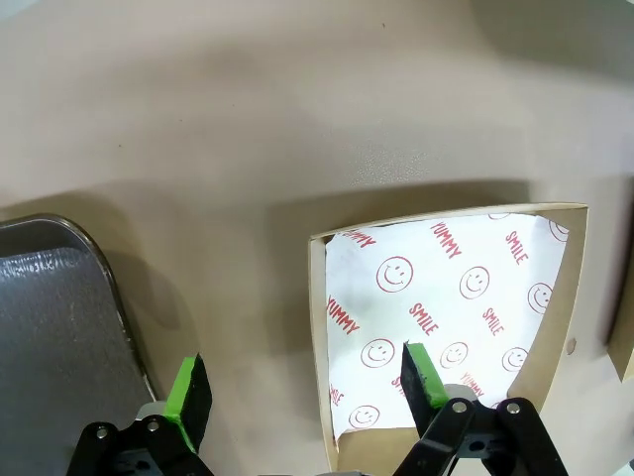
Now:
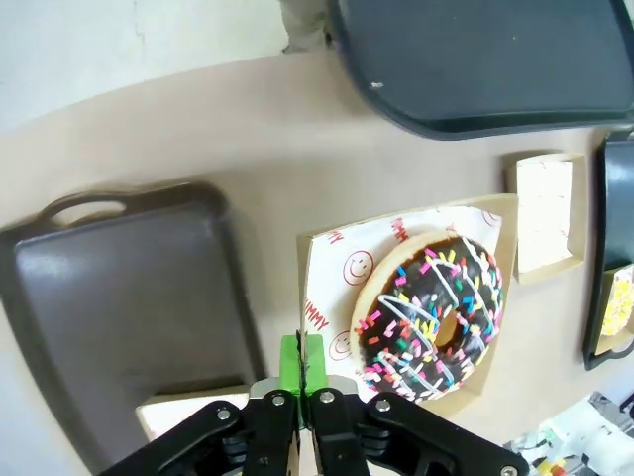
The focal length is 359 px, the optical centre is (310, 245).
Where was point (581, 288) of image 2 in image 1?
out of view
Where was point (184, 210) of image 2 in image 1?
[58, 261]
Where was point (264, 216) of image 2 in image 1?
[209, 279]
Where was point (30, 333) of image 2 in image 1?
out of view
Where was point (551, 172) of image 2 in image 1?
out of view
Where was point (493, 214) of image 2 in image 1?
moved
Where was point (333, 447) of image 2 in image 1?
on the gripper
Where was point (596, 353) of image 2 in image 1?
out of view
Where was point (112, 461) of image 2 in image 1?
out of view
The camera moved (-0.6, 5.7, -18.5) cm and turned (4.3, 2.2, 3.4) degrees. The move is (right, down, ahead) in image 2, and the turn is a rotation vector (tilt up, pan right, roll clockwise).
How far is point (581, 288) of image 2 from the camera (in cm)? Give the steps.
Same point in image 1: out of view, so can't triangulate
Estimated depth ≈ 43.6 cm
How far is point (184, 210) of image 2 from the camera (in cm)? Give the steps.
Same point in image 1: (58, 261)
Lens distortion: too large to triangulate
Estimated depth ≈ 31.9 cm
